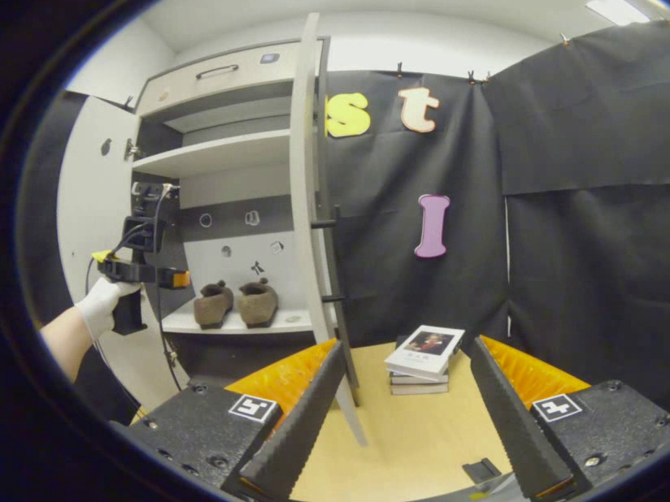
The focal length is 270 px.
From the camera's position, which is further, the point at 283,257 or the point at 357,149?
the point at 357,149

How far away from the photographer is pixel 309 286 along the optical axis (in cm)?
27.6

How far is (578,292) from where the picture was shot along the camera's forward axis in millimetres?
622

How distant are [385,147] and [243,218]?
0.663 meters

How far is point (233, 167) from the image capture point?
0.704 m

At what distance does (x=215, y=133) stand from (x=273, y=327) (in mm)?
671

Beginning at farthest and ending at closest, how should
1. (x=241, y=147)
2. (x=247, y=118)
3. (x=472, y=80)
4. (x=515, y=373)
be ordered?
(x=472, y=80), (x=247, y=118), (x=241, y=147), (x=515, y=373)

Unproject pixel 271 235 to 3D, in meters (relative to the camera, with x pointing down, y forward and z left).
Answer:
(-0.052, 0.808, 0.203)

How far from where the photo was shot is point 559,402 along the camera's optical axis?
0.049m

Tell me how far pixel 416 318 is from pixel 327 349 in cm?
107.5

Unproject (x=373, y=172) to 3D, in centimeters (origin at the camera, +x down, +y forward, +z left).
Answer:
(-37.0, 102.2, -15.0)

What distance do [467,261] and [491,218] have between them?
0.255 meters

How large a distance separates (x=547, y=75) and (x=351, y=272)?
1.266 meters

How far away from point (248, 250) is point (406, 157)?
76.1 centimetres

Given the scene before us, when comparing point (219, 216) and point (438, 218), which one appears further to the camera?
point (438, 218)

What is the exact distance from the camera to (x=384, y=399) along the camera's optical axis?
656 mm

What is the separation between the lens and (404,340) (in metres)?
0.870

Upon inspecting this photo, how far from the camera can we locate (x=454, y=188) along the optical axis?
3.346ft

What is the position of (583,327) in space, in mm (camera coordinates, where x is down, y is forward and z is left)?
(358, 589, -895)

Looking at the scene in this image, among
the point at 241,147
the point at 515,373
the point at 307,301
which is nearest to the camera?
the point at 515,373

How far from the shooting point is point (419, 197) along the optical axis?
103.0cm

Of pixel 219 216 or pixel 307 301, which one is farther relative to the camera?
pixel 219 216

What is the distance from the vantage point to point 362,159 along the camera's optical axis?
102.1 centimetres
